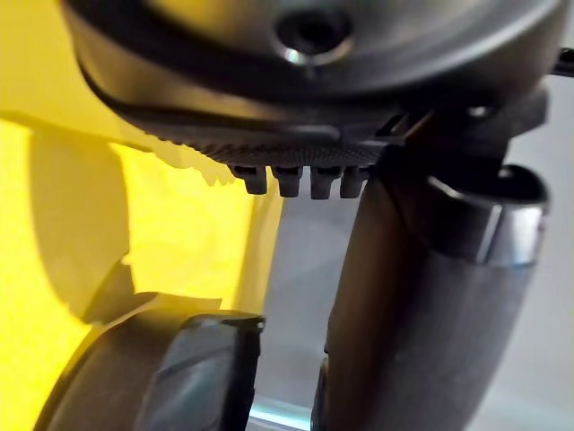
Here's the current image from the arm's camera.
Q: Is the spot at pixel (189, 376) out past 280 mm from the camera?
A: no
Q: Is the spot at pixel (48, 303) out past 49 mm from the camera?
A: yes
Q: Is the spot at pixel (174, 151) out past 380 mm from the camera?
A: no
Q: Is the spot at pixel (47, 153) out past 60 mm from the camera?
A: yes
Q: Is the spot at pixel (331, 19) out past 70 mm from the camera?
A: no
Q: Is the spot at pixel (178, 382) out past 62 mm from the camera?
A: yes
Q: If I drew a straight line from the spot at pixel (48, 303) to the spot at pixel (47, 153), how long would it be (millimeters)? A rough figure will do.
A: I'd say 54 mm.
